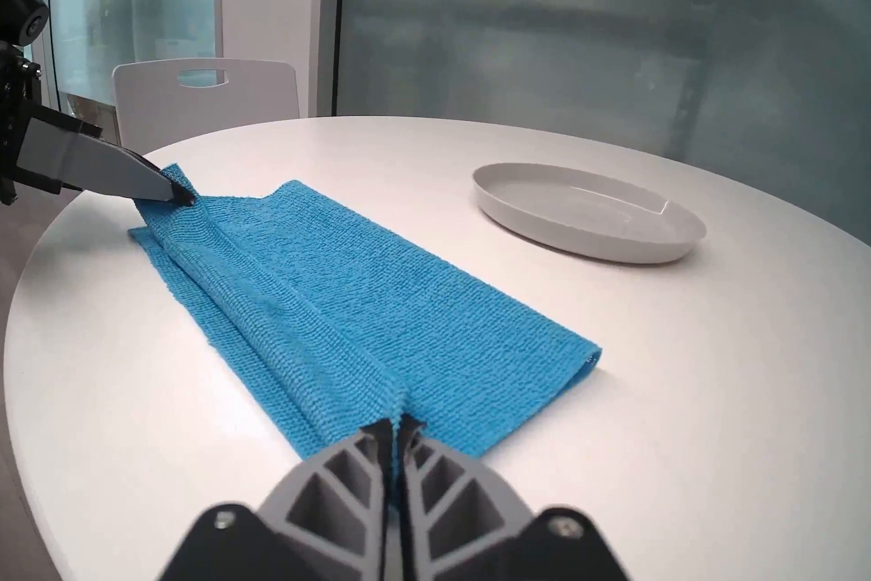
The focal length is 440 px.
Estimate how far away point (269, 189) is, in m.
0.34
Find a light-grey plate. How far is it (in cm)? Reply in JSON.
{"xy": [588, 214], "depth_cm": 35.7}
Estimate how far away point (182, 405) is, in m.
0.14
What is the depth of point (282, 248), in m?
0.24
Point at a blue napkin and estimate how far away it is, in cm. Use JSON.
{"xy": [345, 325], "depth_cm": 18.6}
